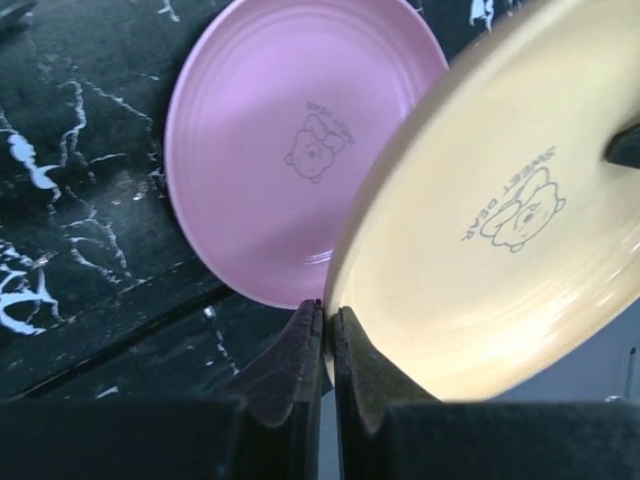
Question: Using depth, how far is the spot at (80, 268) from the spot at (126, 39)?
A) 12.1cm
B) 21.9cm
C) 6.7cm
Answer: A)

Question: Using depth, how far is the spot at (120, 5) from the spot at (403, 225)?
A) 18.7cm
B) 37.9cm
Answer: A)

Question: Using depth, how far is the spot at (514, 358) from the spot at (627, 63)?
A) 3.8cm
B) 13.7cm
C) 25.8cm
D) 7.2cm
Answer: B)

Question: Estimate how far from the lens the spot at (514, 358) is.
A) 4.0cm
B) 7.2cm
C) 12.8cm
D) 23.0cm
Answer: D)

